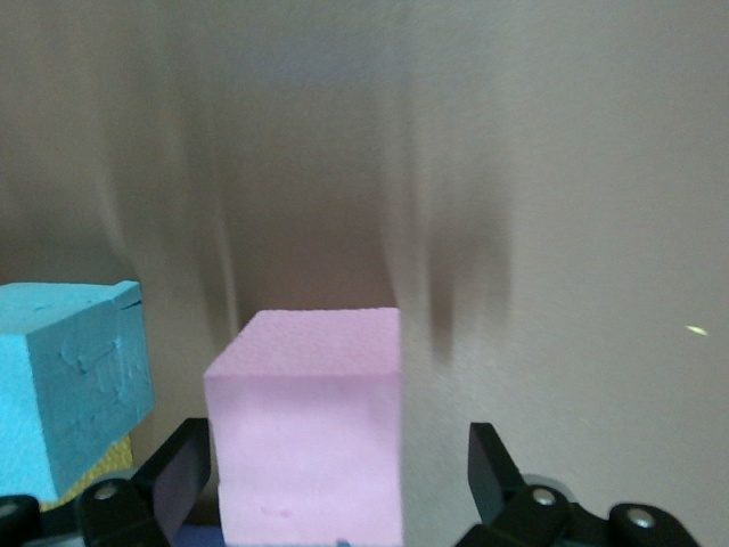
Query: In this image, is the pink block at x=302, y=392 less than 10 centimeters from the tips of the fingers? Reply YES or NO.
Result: YES
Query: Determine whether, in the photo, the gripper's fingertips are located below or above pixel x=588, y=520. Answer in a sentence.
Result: The gripper's fingertips appear above pixel x=588, y=520 in the photo.
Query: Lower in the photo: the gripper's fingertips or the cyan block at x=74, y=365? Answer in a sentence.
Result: The gripper's fingertips are lower in the photo.
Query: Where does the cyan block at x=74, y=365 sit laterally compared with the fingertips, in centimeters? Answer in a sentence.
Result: I need to move sideways to line up with the cyan block at x=74, y=365, and the move is 9.0 centimeters to the left.
